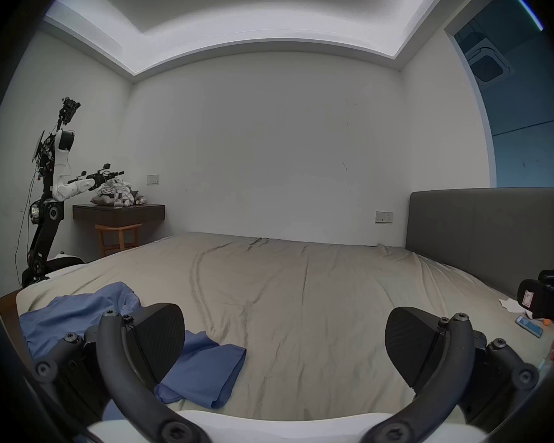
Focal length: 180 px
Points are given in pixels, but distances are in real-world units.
From the point at (391, 82) to the point at (408, 81) it is 19 cm.
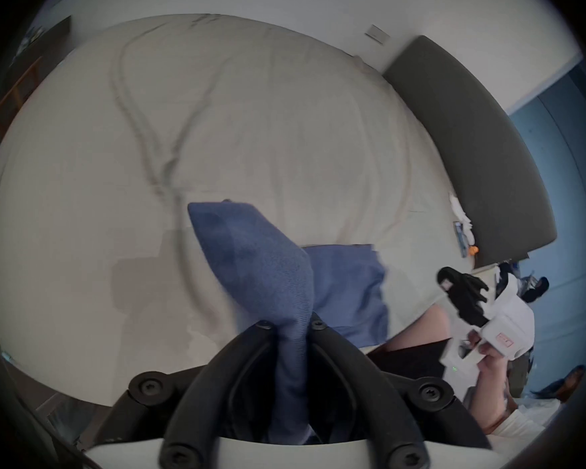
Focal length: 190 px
From the point at (236, 187) to the point at (158, 260) it is 16 cm.
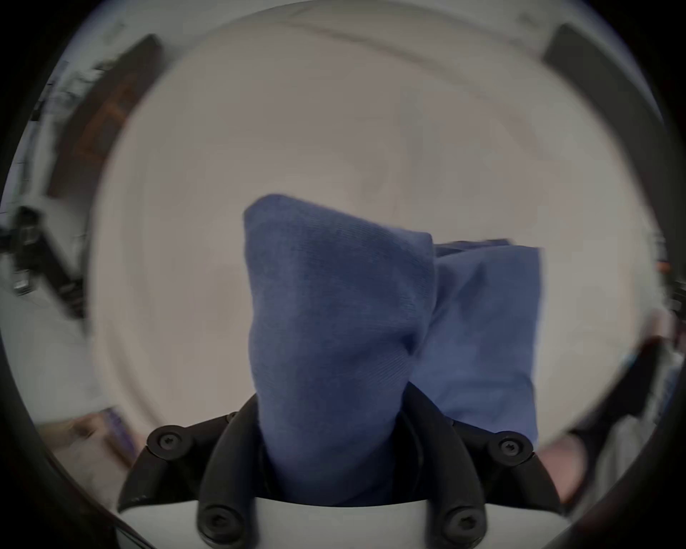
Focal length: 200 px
From the point at (263, 159) to the point at (220, 145) it is 6 cm.
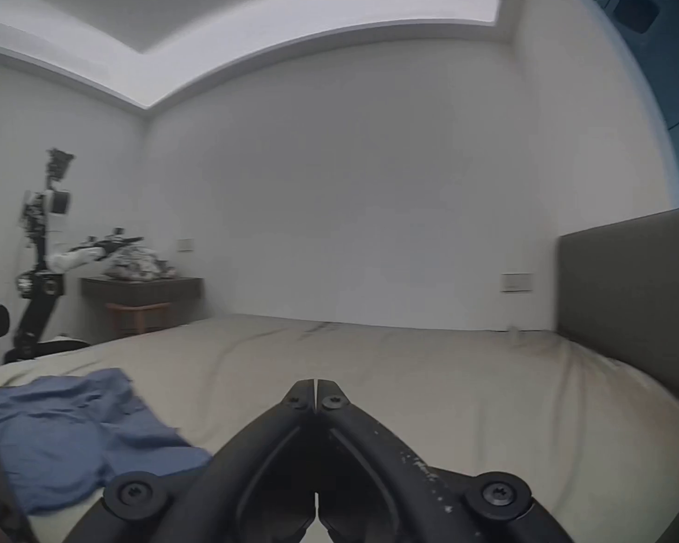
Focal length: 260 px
From the point at (140, 116) to the point at (254, 172) it is 172 cm.
